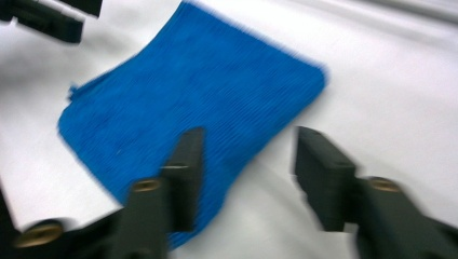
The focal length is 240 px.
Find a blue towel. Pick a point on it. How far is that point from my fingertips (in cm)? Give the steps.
Where the fingertips would meet: pixel (247, 143), depth ≈ 11.2 cm
Blue towel: pixel (209, 78), depth ≈ 18.1 cm
Forward = object depth − fingertip depth = 18.1 − 11.2 = 6.9 cm
Right of the fingertips ≈ -2.4 cm
Down from the fingertips ≈ -4.6 cm
Total distance = √(forward² + right² + down²) = √(6.9² + (-2.4)² + (-4.6)²) = 8.6 cm
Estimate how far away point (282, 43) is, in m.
0.198
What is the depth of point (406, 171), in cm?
12.8
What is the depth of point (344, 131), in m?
0.147
